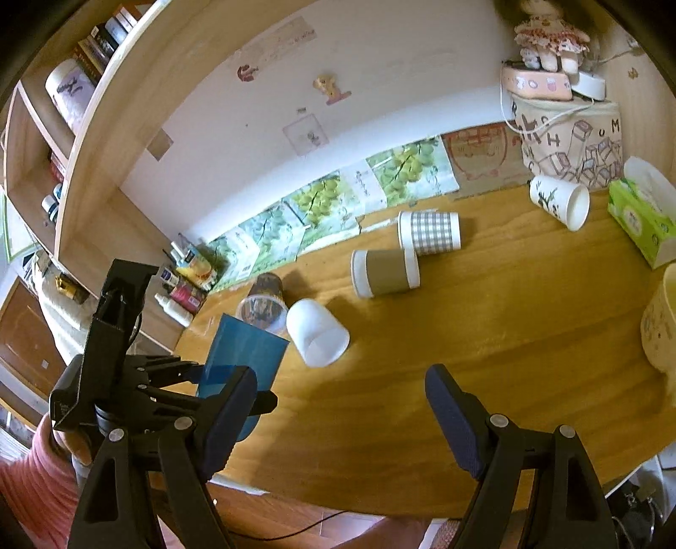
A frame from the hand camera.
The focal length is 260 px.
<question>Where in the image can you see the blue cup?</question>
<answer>[247, 355]</answer>
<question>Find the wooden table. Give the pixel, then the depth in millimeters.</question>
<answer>[486, 338], 260 mm</answer>
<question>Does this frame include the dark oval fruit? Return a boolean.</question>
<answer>false</answer>
